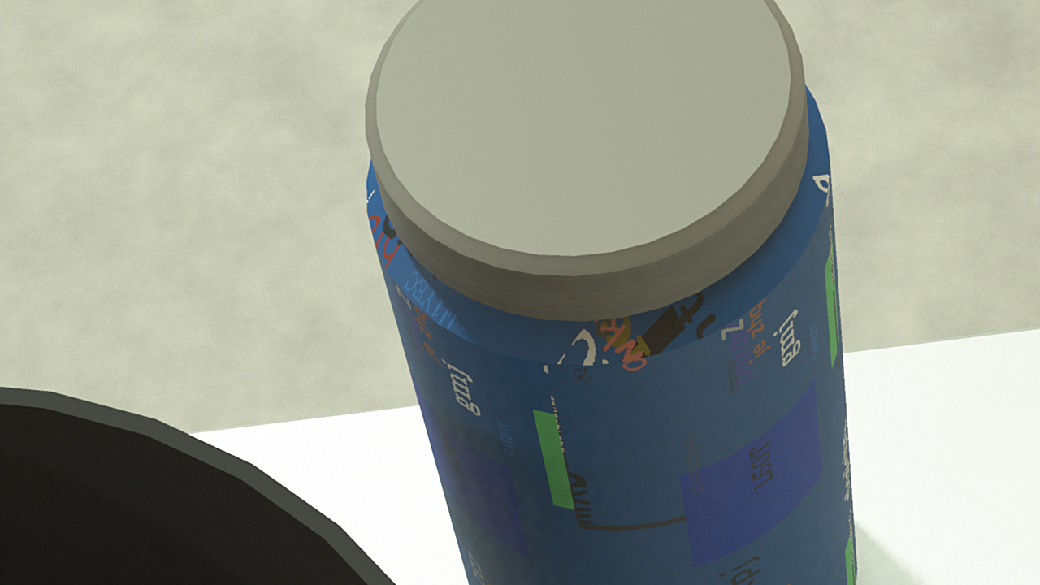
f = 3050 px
(1) Assess if the spot at <799, 19> is at a larger distance from the camera than the jar seen at <617, 288>.
Solution: Yes
(2) how far is it the spot at <649, 6> to the jar seen at <617, 288>
I need it in inches.
Solution: 1.8 in
(3) Please determine how far apart the spot at <127, 291> and the spot at <808, 274> are. I need it in inches.
Solution: 45.7 in
